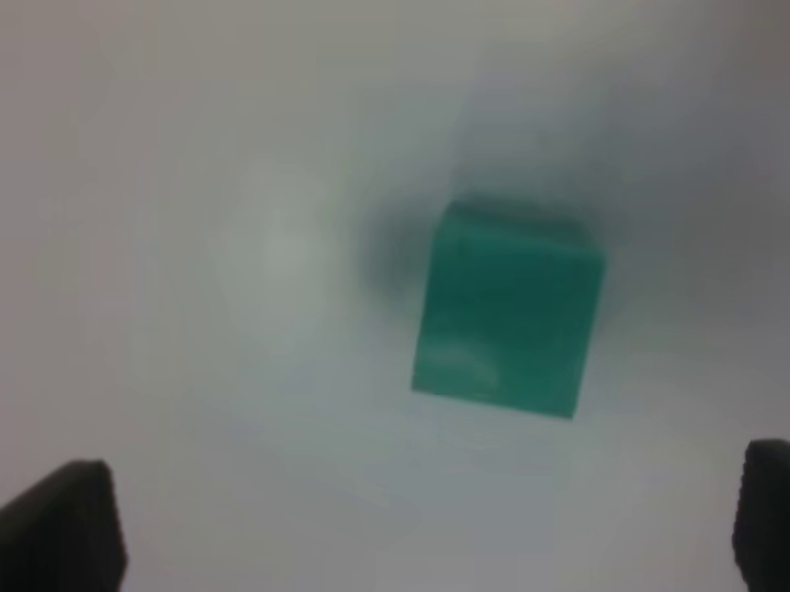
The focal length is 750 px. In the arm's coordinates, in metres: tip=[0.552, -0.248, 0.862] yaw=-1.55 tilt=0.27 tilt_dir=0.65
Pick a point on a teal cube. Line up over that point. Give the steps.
Teal cube: at (516, 270)
Spot straight below the gripper: (439, 381)
Error right in the image ≈ 0.018 m
Error up in the image ≈ 0.028 m
Image right, in the arm's axes = (cos(yaw), sin(yaw)) = (cos(-1.55), sin(-1.55)) = (0.021, -1.000)
Image up, in the arm's axes = (-sin(yaw), cos(yaw)) = (1.000, 0.021)
Move = error right · image right + error up · image up = 0.018 · (0.021, -1.000) + 0.028 · (1.000, 0.021) = (0.028, -0.017) m
New position = tip + move = (0.552, -0.248) + (0.028, -0.017) = (0.580, -0.265) m
Length of the move = √(0.028² + (-0.017)²) = 0.033 m
Lined up before moving (within 0.02 m)? 0.033 ≥ 0.02, so no
